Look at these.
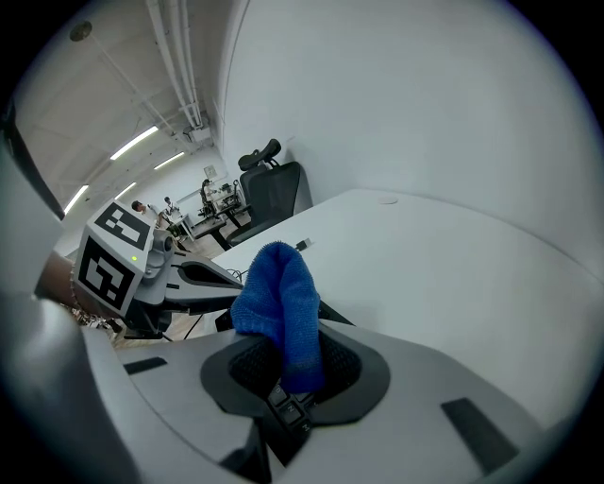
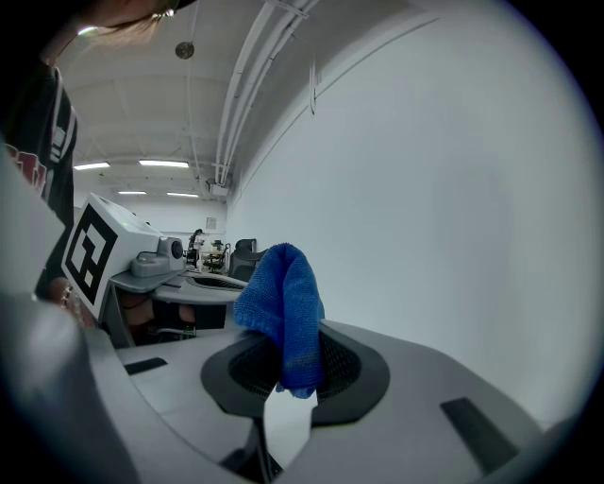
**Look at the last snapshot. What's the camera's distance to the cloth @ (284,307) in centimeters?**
9.3 centimetres

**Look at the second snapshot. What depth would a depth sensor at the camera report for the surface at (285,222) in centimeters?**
99.9 centimetres

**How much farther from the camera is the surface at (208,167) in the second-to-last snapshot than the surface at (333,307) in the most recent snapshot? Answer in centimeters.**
307.6 centimetres

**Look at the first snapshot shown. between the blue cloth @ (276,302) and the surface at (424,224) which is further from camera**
the surface at (424,224)

